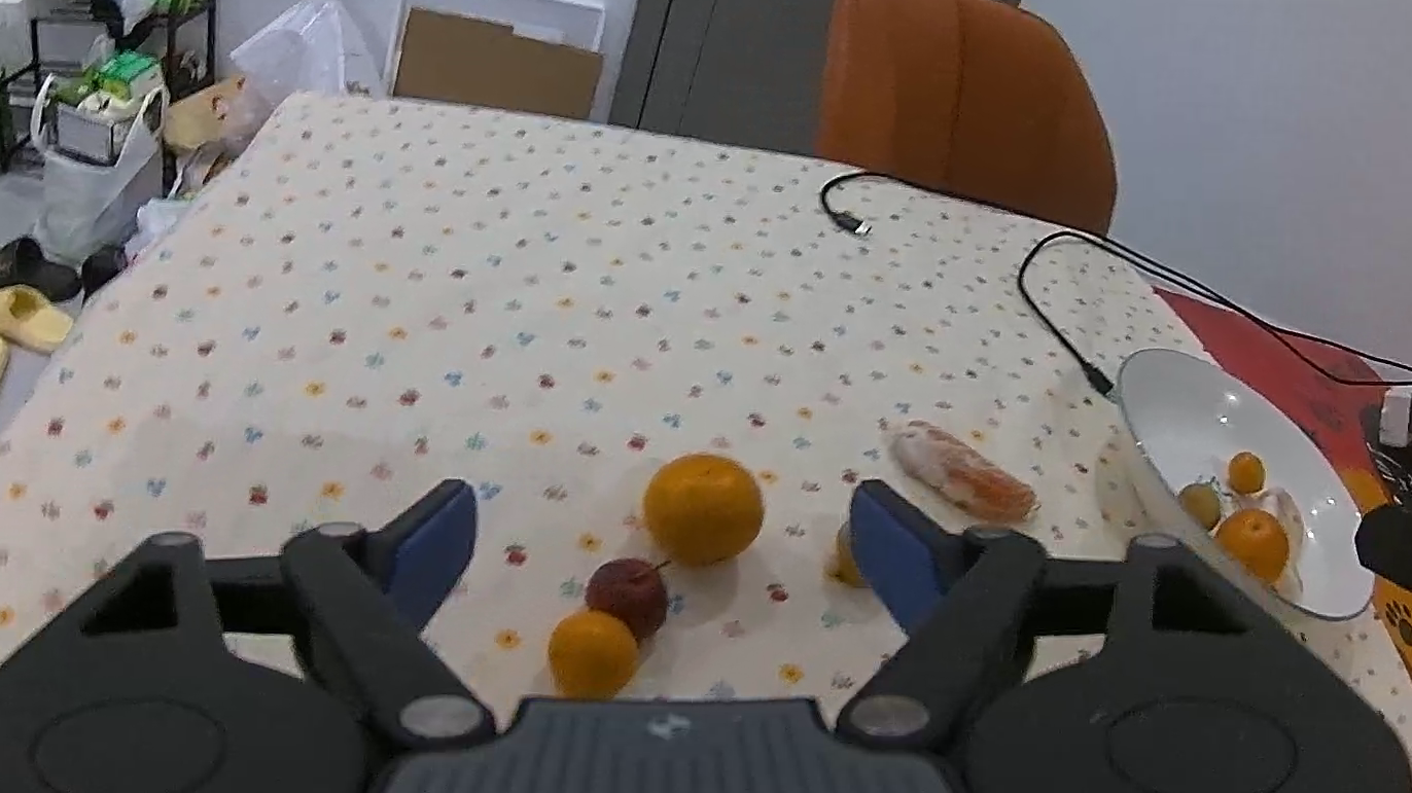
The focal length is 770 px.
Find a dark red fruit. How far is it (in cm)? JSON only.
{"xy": [626, 587], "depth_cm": 20.8}
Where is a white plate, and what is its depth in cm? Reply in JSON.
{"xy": [1187, 411], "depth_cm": 37.4}
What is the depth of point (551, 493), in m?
0.253
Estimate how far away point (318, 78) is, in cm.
134.9
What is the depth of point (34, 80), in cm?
138.5
